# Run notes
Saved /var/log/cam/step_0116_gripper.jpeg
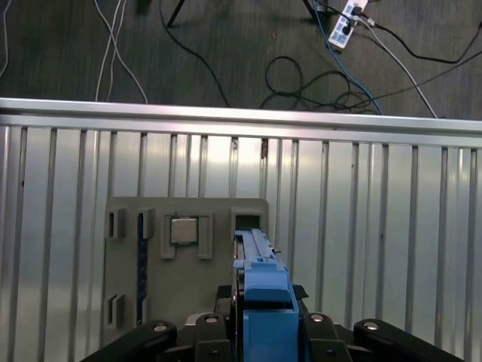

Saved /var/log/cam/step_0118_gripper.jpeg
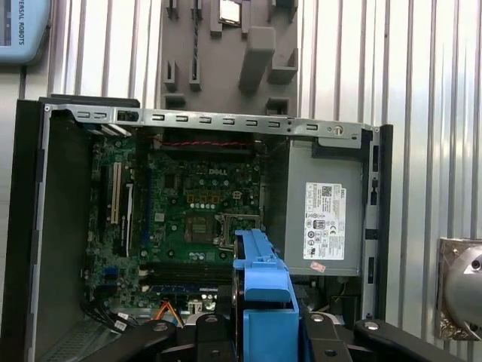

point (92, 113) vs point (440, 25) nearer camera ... point (92, 113)
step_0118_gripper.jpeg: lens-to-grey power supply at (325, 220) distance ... 0.303 m
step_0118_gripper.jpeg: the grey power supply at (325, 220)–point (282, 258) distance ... 0.058 m
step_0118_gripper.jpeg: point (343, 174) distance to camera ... 0.306 m
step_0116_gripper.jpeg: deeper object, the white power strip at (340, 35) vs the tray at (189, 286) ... the white power strip
